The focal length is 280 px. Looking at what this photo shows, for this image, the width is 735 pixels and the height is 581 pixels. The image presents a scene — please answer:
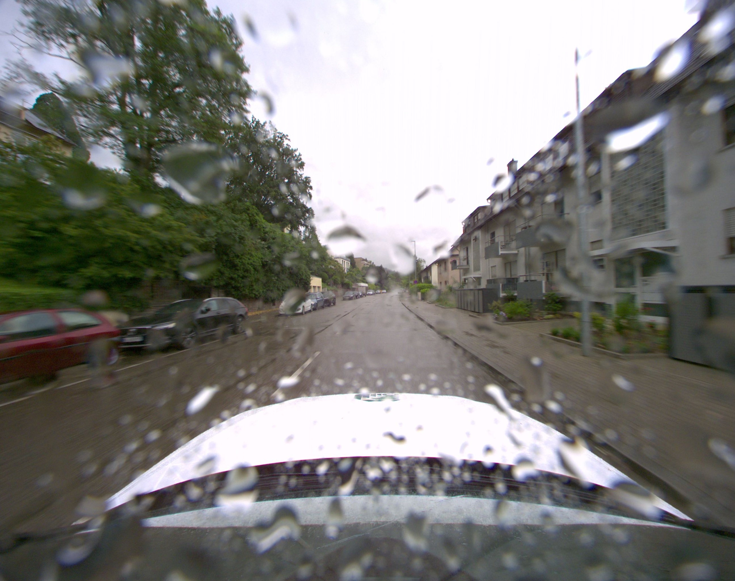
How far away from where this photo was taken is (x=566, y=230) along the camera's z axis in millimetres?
13565

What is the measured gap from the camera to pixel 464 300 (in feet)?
59.5

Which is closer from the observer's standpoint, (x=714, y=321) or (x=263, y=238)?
(x=714, y=321)

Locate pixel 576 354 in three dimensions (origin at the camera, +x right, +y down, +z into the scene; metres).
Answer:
(4.40, 1.40, 5.93)

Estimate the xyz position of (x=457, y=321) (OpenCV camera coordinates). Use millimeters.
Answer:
(3872, 1455, 12509)

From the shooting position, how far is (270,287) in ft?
79.5

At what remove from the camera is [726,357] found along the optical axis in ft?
14.3

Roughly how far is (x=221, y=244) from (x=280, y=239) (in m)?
9.70

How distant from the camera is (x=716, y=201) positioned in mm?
7414

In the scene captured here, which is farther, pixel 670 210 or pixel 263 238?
pixel 263 238

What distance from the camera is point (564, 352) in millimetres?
6107

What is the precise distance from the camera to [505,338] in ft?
26.6

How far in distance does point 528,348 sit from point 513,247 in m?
13.5

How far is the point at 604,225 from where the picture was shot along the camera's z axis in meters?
10.4

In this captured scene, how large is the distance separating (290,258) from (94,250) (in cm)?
1624

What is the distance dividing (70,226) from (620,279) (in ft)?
60.8

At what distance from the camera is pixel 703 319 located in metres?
4.67

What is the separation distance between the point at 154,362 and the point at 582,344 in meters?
10.3

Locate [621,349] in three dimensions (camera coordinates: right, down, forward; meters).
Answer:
(5.12, 1.23, 5.66)

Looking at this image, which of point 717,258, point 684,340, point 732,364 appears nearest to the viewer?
point 732,364

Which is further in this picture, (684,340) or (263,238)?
(263,238)

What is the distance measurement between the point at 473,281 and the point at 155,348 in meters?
24.7

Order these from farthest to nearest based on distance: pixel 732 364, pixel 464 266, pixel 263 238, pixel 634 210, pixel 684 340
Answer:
1. pixel 464 266
2. pixel 263 238
3. pixel 634 210
4. pixel 684 340
5. pixel 732 364
